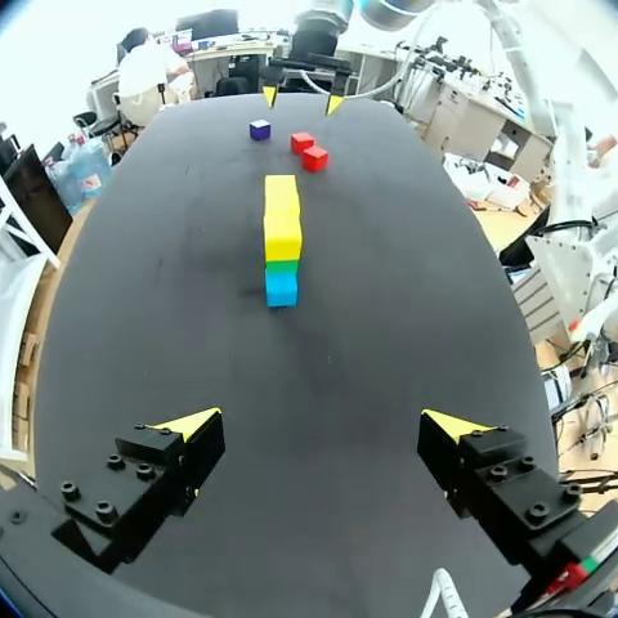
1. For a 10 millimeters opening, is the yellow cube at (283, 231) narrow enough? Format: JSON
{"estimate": false}
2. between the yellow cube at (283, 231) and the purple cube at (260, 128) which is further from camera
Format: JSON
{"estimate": "purple cube"}
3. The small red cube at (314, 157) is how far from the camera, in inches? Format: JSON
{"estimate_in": 14.9}
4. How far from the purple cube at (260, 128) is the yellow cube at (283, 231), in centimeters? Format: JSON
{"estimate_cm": 35.1}
